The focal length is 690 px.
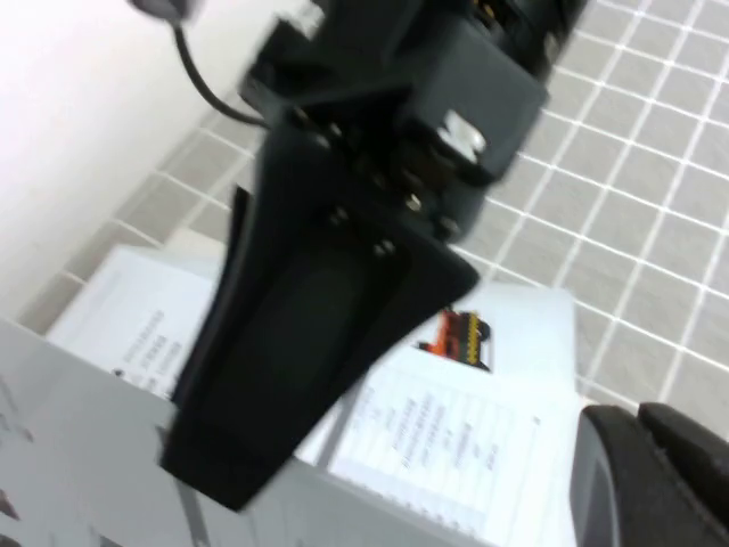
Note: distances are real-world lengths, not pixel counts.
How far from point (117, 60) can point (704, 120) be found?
0.45 m

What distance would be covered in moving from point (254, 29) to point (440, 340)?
31.4cm

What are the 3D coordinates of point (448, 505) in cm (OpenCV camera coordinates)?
(5.1, 12.9, 40.0)

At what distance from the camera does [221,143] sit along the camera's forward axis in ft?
1.95

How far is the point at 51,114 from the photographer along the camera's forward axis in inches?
17.32

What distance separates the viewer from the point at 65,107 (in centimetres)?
44.8

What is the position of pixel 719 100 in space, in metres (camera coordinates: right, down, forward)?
(0.295, -0.149, 0.569)

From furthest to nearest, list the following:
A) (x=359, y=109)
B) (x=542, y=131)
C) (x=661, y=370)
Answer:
(x=542, y=131), (x=661, y=370), (x=359, y=109)

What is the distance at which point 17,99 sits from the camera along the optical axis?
0.41 m

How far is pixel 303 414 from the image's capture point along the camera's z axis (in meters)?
0.19

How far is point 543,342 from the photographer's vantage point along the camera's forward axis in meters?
0.46

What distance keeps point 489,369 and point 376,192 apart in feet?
1.01

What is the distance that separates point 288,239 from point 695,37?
0.58 meters

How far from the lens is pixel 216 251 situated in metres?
0.53

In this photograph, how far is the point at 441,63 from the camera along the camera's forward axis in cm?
14.1

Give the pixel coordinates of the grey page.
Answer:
(67, 456)

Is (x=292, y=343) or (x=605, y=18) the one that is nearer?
(x=292, y=343)

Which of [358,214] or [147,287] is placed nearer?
[358,214]
